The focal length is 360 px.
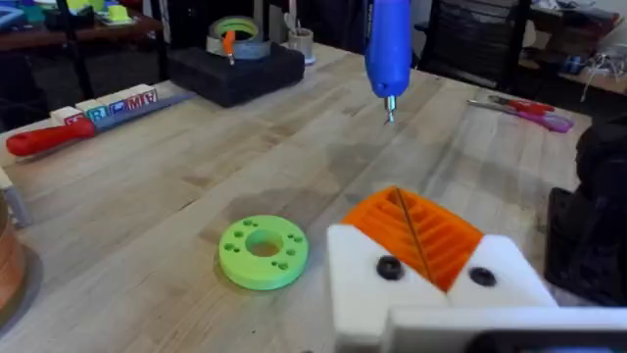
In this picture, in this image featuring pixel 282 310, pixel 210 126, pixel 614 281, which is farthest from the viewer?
pixel 210 126

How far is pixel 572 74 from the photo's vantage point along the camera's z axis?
5.272ft

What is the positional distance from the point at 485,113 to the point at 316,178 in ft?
1.516

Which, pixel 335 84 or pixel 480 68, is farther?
pixel 480 68

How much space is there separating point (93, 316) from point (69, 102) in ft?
7.633

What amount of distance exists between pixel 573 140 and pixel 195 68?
2.365 ft

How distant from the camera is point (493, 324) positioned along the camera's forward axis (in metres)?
0.085

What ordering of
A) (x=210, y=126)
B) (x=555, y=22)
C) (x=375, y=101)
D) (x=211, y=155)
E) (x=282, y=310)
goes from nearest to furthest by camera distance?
(x=282, y=310)
(x=211, y=155)
(x=210, y=126)
(x=375, y=101)
(x=555, y=22)

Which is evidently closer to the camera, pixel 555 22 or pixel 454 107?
pixel 454 107

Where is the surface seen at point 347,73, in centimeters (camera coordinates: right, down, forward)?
(8.9, -25.9, 86.3)

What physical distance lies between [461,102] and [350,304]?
0.785 metres

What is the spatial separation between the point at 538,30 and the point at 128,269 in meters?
1.915

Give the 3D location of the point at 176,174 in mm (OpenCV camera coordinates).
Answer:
(-177, -8, 473)

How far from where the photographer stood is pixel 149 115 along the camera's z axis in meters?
0.597

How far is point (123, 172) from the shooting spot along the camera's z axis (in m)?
0.466

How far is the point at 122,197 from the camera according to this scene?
42.5 centimetres

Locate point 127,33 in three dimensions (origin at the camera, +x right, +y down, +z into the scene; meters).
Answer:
(-0.696, -0.556, 1.357)

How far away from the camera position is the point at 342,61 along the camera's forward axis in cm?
93.9

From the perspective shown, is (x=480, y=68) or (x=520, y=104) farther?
(x=480, y=68)

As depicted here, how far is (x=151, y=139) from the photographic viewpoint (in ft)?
1.753

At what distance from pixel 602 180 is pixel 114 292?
18.94 inches

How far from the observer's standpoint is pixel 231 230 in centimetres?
37.1

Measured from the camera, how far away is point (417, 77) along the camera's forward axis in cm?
89.2
